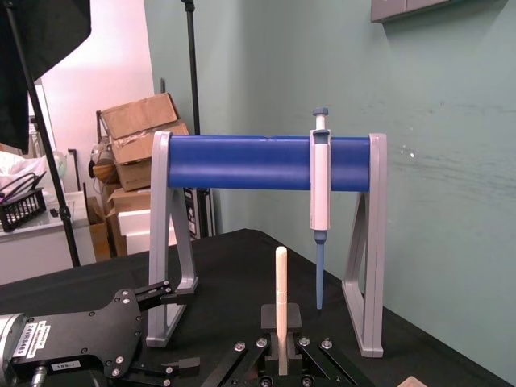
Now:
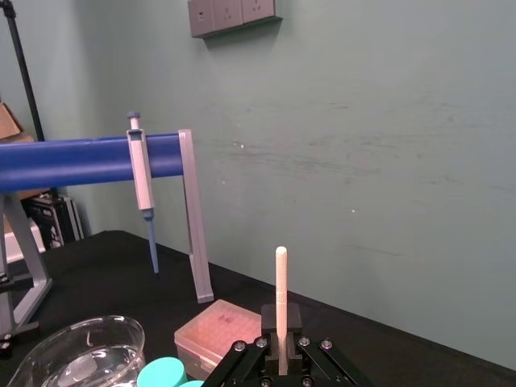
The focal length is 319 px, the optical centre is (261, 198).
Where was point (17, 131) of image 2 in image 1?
[175, 118]
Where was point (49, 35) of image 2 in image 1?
[213, 29]
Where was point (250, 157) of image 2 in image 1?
[421, 170]
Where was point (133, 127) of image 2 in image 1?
[319, 127]
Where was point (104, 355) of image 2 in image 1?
out of view
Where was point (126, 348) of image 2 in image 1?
out of view
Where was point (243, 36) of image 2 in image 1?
[443, 17]
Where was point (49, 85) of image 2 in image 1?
[206, 77]
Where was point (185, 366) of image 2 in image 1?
out of view
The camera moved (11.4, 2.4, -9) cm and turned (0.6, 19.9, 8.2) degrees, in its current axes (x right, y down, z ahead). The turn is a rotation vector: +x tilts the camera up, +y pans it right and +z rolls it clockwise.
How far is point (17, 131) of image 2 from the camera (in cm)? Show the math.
Same point in image 1: (175, 118)
Lens distortion: small
Corrected for the turn = (175, 118) rotated by (-0.6, -19.9, -8.2) degrees = (25, 131)
Shift in x = 25 − 17 = 8 px, too small to triangulate
Estimated depth ≈ 149.9 cm
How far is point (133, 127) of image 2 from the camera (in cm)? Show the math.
Same point in image 1: (319, 127)
Lens distortion: small
Corrected for the turn = (319, 127) rotated by (-0.6, -19.9, -8.2) degrees = (197, 131)
Shift in x = 197 − 133 = 64 px
Pixels from centre = 197 − 261 = -64 px
Depth = (focal length × move right − pixels from centre × move ahead) / shift = (319 × 11.4 − (-64) × (-9)) / 64 = (3636.6 − 576) / 64 = 3060.6 / 64 = 47.8 cm
